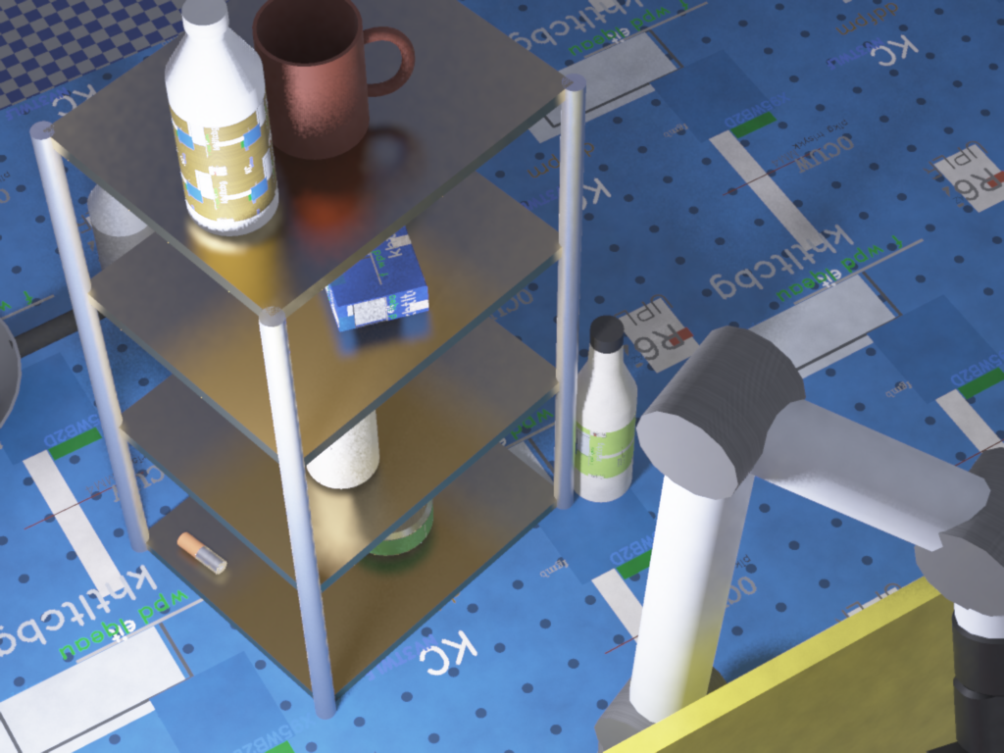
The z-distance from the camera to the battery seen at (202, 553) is 2.23 m.
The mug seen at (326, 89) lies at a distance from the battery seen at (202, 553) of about 0.64 m.
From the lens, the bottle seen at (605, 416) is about 2.18 m away.
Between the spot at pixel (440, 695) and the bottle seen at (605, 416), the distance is 0.29 m.
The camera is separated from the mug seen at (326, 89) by 1.73 m.
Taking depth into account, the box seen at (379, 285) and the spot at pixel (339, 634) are 0.42 m apart.
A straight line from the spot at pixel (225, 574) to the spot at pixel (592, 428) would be 0.36 m long.
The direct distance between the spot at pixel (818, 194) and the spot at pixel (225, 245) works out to 0.94 m.
